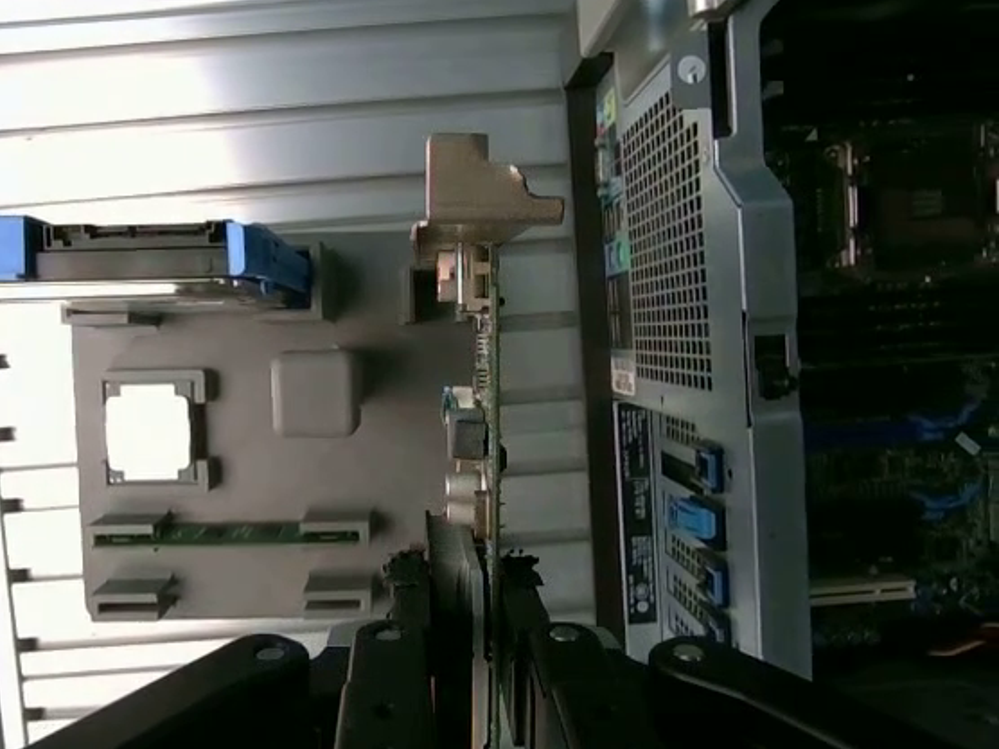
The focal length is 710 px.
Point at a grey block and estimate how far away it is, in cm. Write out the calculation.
Position in the image: (313, 381)
Edge pixels: (272, 394), (358, 394)
Apparent span = 358 − 272 = 86 px
Real span ≈ 2.9 cm
Distance from the camera = focal length × real span ÷ apparent span = 710 × 2.9 ÷ 86 = 23.9 cm
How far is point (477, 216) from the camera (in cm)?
13.1
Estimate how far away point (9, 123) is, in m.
0.38
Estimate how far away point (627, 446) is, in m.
0.37
